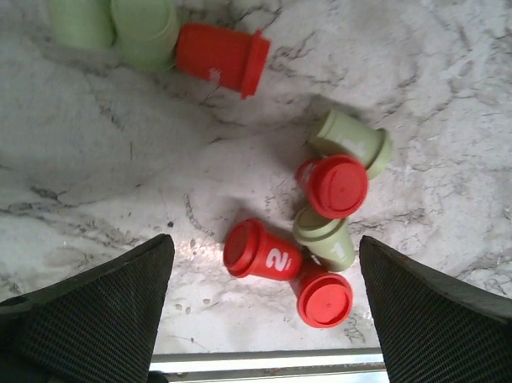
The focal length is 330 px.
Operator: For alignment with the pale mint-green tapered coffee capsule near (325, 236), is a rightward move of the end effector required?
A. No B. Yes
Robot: B
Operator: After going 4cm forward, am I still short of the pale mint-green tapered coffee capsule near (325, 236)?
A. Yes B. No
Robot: B
